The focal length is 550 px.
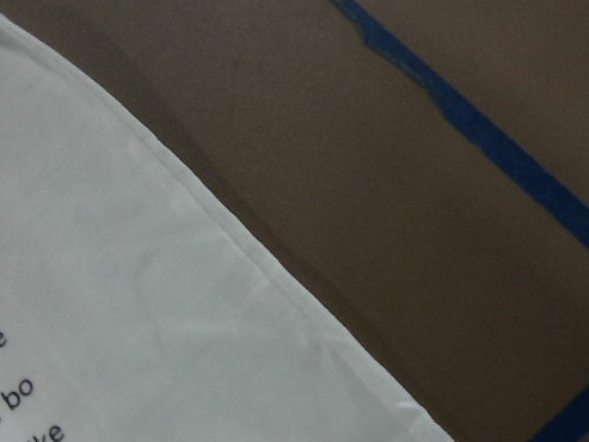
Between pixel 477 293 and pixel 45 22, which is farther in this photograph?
pixel 45 22

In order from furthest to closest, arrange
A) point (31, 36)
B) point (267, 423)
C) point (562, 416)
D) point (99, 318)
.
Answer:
point (31, 36) → point (99, 318) → point (267, 423) → point (562, 416)

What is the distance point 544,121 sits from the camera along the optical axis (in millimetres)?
186

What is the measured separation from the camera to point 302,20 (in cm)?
21.3

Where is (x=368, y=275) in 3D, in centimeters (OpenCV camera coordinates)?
(2.6, 1.9, 19.6)

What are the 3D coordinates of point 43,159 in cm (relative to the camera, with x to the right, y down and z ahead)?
(-10.4, -2.5, 23.5)

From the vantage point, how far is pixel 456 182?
0.628ft

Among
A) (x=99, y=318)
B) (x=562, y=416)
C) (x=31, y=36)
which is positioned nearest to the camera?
(x=562, y=416)

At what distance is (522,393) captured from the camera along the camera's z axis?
0.178 m

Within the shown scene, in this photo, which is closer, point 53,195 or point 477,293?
point 477,293

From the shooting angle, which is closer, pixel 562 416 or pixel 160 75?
pixel 562 416

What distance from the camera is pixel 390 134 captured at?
0.200 m

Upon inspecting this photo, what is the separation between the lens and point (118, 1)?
9.33 inches

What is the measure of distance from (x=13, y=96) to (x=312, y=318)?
6.30 inches

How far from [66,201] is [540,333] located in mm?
187

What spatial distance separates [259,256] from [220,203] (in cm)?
2.6

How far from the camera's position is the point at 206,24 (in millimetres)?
225

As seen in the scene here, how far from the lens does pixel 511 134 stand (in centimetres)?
18.8

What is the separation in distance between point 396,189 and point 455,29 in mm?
61

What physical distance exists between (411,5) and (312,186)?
7.6 cm

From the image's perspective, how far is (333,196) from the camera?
20.2 cm

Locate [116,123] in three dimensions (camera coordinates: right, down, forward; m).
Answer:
(-0.071, -0.039, 0.227)

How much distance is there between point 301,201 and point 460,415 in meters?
0.093
